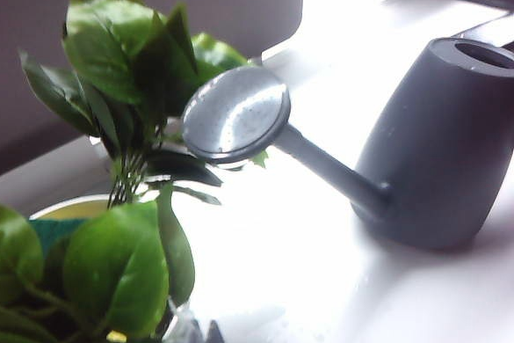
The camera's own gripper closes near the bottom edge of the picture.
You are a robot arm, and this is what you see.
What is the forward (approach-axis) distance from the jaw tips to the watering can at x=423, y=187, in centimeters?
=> 23.7 cm ahead.
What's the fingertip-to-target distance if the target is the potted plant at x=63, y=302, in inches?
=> Distance is 4.2 in.
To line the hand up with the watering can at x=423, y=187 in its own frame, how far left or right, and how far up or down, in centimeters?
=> It's 16.6 cm right and 9.8 cm down.
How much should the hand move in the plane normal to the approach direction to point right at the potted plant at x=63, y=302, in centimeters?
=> Go 6.8 cm left and 5.3 cm down.
